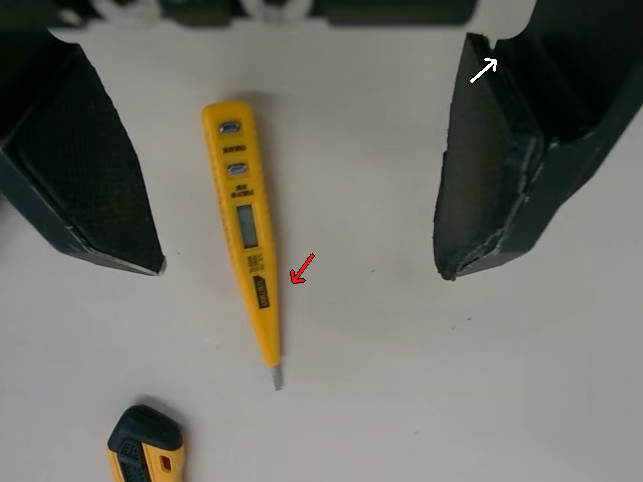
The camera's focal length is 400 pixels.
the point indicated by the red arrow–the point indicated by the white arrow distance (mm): 107
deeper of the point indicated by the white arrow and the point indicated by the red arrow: point indicated by the red arrow
